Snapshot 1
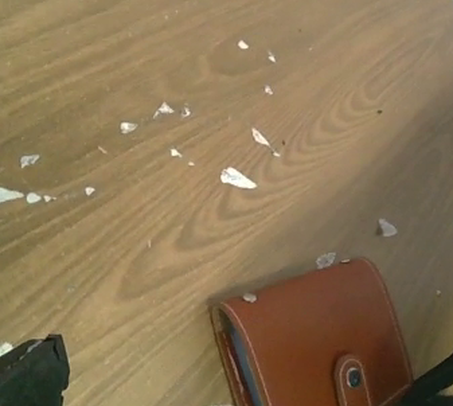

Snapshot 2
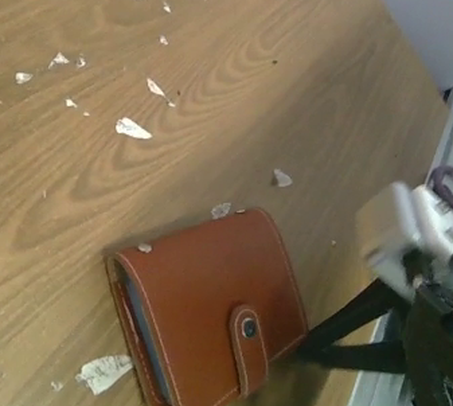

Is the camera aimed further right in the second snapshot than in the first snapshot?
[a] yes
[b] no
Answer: a
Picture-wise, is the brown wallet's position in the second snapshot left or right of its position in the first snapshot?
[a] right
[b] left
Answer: b
